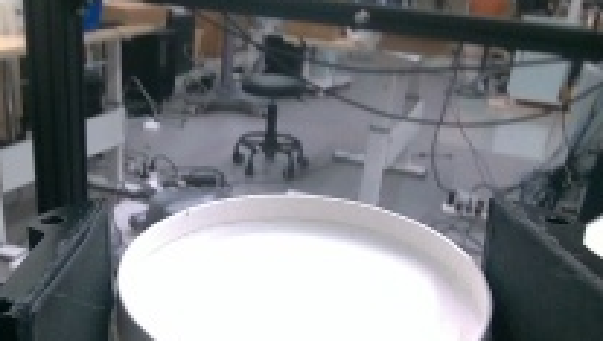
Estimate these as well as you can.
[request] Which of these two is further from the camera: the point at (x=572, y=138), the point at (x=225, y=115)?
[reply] The point at (x=225, y=115) lies farther out.
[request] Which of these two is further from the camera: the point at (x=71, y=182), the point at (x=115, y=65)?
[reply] The point at (x=115, y=65) lies farther out.
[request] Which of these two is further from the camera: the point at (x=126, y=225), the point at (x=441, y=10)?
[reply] The point at (x=126, y=225) lies farther out.
